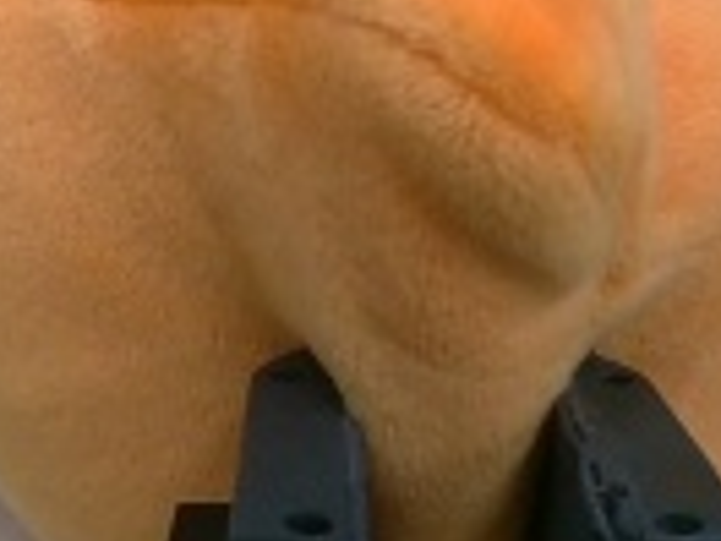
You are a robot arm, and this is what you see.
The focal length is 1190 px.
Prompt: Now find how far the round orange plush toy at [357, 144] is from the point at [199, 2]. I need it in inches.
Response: 0.6 inches.

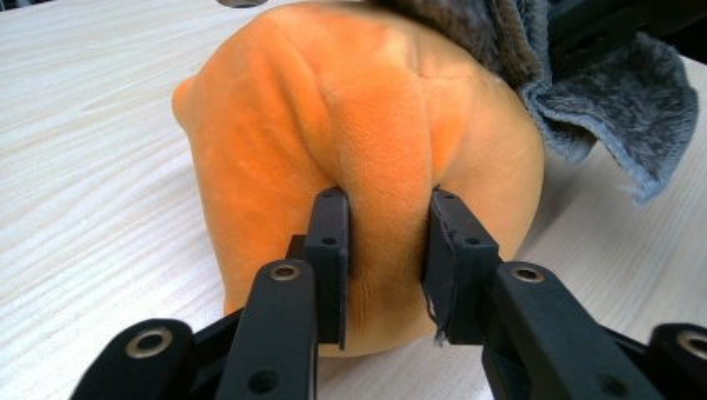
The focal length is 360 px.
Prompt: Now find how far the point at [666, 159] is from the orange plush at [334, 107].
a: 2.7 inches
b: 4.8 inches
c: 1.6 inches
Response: b

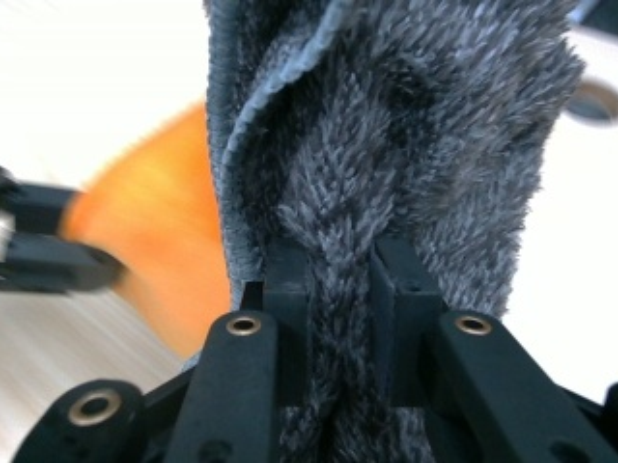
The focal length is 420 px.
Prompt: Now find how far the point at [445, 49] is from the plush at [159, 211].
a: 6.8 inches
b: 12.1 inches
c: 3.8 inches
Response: c

